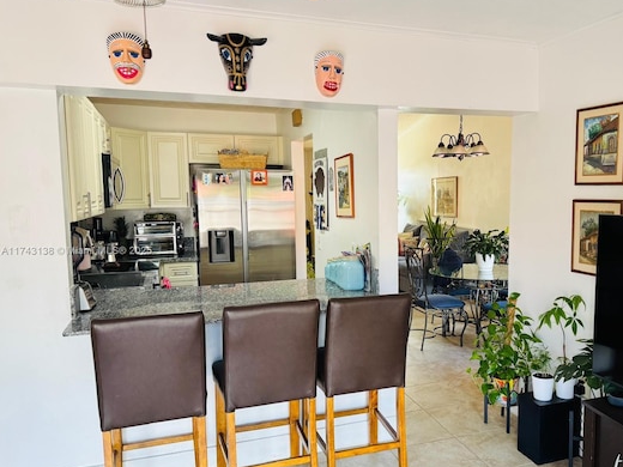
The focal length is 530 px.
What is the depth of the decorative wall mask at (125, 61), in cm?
241.4
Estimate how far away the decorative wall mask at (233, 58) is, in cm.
259.6
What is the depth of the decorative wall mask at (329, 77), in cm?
276.0
